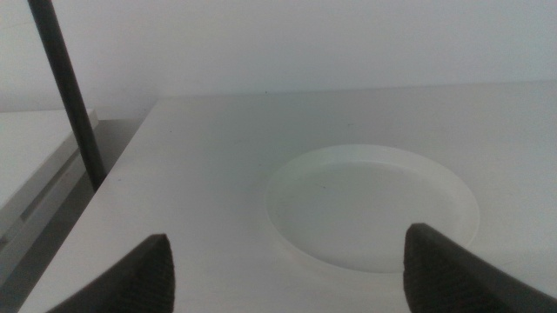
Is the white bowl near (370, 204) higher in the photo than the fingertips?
yes
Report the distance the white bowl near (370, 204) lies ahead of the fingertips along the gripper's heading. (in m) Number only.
0.237
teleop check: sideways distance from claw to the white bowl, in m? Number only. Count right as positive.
+0.085
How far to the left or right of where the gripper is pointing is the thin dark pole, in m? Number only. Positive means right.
-0.212
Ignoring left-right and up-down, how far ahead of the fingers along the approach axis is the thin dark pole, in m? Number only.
0.285
